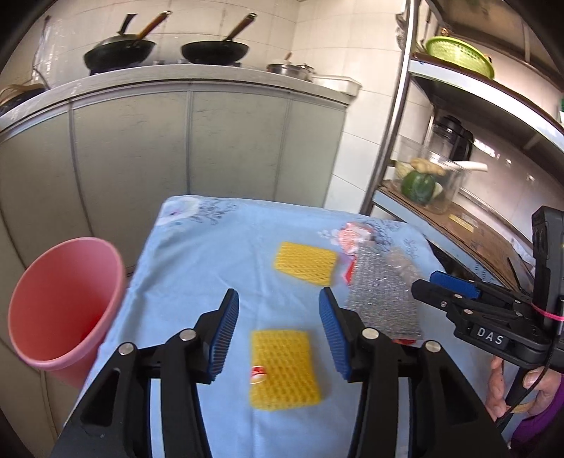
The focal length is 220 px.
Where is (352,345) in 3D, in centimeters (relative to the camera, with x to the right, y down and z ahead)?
(2.7, 4.0, 7.2)

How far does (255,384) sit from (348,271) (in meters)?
0.197

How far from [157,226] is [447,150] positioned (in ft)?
2.730

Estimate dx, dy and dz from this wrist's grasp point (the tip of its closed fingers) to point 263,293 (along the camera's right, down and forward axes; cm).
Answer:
(-2.0, 3.1, 12.4)

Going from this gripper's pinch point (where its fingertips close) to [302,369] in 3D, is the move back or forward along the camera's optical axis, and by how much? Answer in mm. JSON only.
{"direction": "forward", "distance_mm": 37}

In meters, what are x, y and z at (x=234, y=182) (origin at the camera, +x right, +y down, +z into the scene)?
(-0.185, -0.227, 0.840)

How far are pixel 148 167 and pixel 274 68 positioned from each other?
0.696m

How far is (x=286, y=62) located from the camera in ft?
3.201

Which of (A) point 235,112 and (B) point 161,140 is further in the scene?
(A) point 235,112

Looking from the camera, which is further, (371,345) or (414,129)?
(414,129)

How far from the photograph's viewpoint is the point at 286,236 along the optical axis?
35.4cm

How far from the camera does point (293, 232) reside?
0.365 m

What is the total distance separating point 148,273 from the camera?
230mm

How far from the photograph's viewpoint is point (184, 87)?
50.9 cm

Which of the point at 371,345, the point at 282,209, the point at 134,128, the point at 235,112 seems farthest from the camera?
the point at 235,112

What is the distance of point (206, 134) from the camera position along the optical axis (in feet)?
2.149

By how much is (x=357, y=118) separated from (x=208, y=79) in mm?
747

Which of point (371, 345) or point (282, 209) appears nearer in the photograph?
point (371, 345)

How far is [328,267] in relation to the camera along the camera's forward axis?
283 mm

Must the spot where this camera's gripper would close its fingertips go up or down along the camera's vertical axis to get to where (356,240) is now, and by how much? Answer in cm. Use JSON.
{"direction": "up", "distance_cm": 3.2}

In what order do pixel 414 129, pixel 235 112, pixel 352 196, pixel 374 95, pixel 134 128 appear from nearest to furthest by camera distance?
pixel 134 128
pixel 235 112
pixel 414 129
pixel 374 95
pixel 352 196

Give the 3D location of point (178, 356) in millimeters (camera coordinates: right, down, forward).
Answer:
(-35, 41, 61)

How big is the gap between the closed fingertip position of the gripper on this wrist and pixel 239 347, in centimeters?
10.3

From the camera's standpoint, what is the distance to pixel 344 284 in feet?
0.941

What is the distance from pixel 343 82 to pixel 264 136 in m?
0.493

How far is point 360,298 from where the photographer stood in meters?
0.204

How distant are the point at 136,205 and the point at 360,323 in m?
0.780
